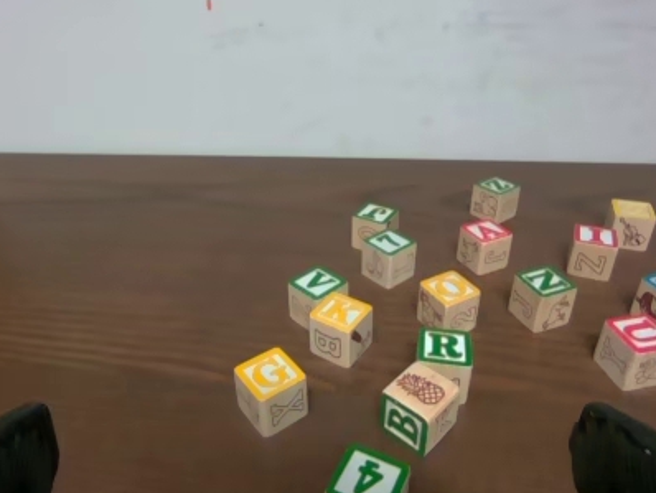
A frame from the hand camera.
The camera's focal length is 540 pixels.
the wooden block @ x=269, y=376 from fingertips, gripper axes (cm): left 2.1; down 11.9; forward 15.8
